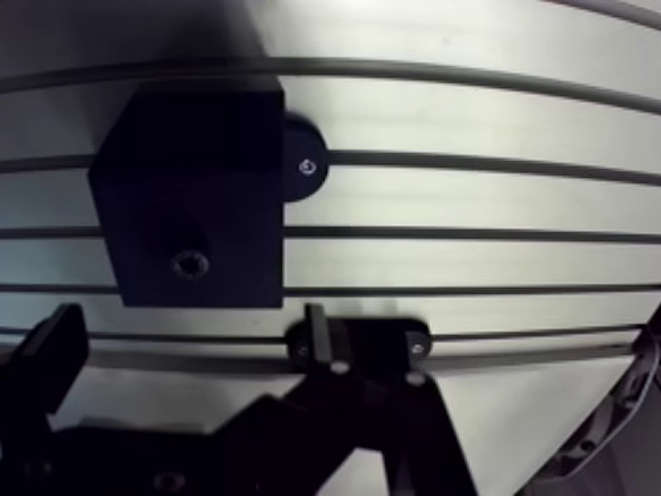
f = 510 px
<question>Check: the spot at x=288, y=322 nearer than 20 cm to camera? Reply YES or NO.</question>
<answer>NO</answer>
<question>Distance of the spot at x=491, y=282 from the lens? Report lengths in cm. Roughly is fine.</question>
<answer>The spot at x=491, y=282 sits about 33 cm away.</answer>
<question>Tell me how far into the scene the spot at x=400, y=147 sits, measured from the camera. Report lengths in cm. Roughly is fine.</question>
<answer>25 cm, roughly.</answer>
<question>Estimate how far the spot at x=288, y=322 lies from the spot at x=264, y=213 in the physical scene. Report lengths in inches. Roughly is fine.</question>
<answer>Just about 7 in.</answer>
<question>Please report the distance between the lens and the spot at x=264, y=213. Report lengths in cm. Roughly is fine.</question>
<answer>19 cm or so.</answer>
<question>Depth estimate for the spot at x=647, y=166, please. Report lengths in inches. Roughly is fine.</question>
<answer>Looks like 11 in.</answer>
